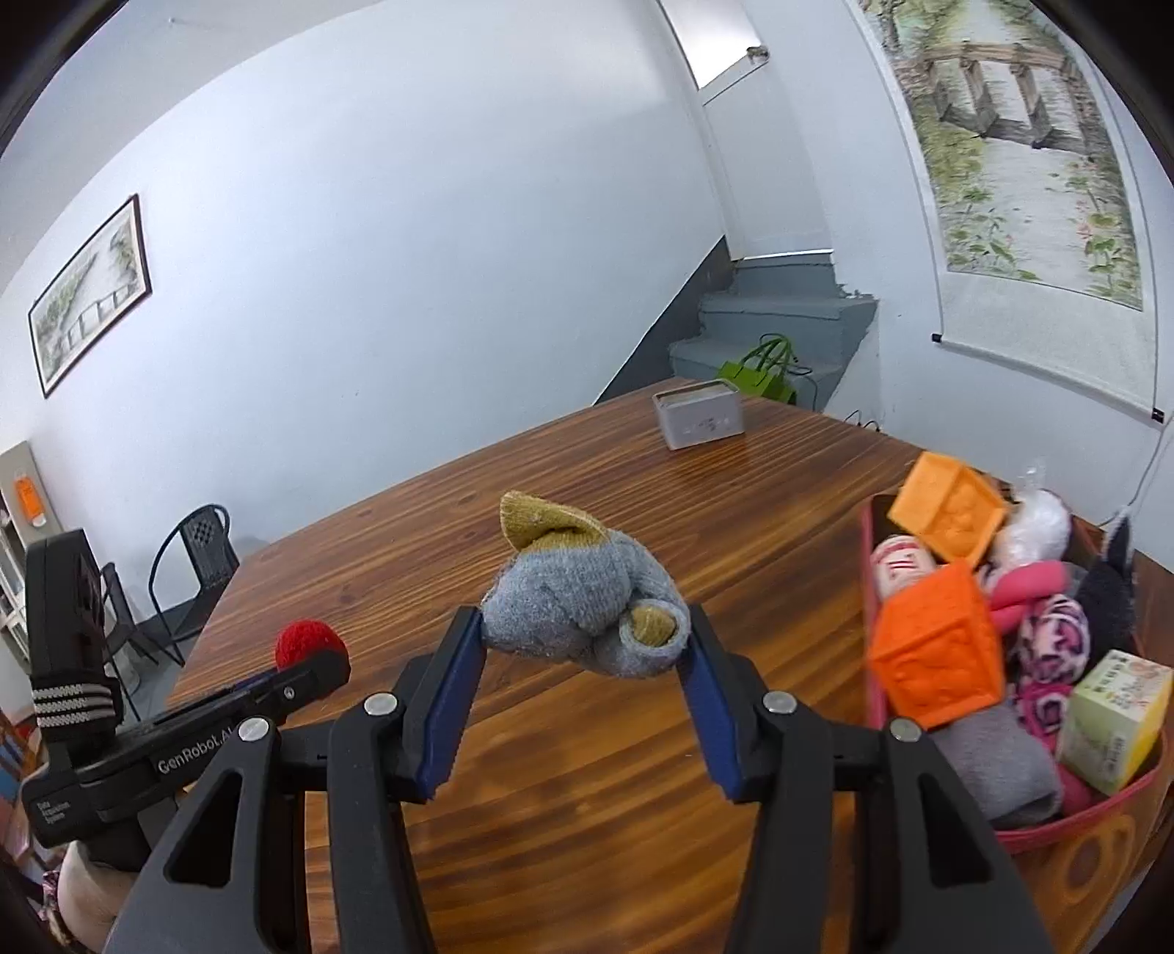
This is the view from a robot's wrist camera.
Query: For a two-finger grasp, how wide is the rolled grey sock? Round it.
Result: About 0.05 m.
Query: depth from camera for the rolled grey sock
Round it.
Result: About 0.10 m.
